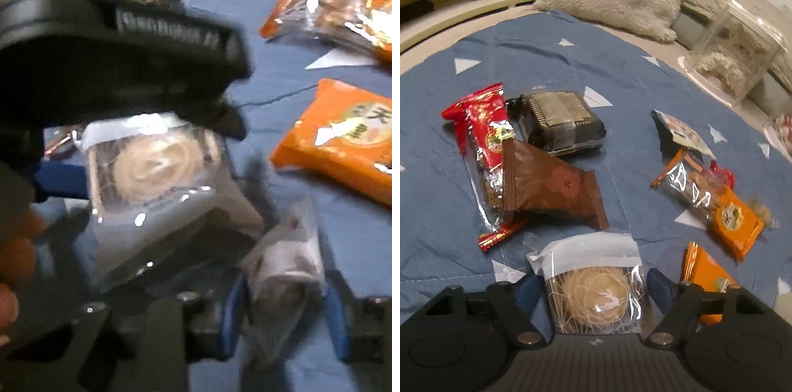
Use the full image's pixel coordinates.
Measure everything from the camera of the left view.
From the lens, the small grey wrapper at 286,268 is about 128 mm away.
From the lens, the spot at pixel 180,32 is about 127 mm away.
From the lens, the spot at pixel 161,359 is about 74 mm away.
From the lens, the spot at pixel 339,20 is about 237 mm away.
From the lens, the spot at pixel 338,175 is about 192 mm away.
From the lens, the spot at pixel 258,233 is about 202 mm away.
